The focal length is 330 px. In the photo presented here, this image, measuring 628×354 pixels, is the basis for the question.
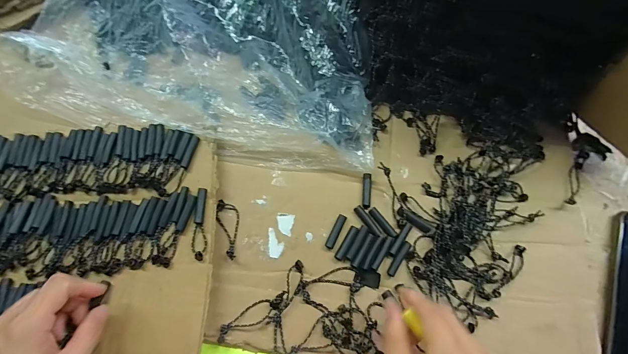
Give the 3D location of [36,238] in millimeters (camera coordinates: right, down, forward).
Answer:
(-282, 62, 330)

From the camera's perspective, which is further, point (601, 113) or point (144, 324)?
point (601, 113)

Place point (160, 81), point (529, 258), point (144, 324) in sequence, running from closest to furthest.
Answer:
point (144, 324) < point (529, 258) < point (160, 81)

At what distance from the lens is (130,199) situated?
1.135 feet

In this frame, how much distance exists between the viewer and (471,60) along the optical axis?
36.4 cm

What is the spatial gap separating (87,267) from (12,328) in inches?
3.92

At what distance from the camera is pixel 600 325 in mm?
311

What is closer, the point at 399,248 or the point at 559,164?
the point at 399,248

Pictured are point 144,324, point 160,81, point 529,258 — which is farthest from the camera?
point 160,81

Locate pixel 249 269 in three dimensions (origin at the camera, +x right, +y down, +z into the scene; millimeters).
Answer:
(-66, 95, 333)

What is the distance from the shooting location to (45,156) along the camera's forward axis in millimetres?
361

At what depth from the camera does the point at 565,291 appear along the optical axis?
1.059 ft

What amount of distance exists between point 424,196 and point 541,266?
0.443 ft

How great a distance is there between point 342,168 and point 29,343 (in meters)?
0.293

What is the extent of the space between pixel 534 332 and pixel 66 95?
57.9 centimetres

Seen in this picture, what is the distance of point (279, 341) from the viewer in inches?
12.13

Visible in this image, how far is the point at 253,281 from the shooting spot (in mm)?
328

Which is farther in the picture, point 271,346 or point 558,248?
point 558,248

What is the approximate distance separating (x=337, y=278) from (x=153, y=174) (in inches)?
8.77

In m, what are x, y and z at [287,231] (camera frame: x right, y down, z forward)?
(-0.028, 0.058, 0.343)

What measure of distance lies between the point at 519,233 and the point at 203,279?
33.0 centimetres

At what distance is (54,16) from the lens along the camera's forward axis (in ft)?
1.360

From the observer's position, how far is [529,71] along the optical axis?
34.3 centimetres
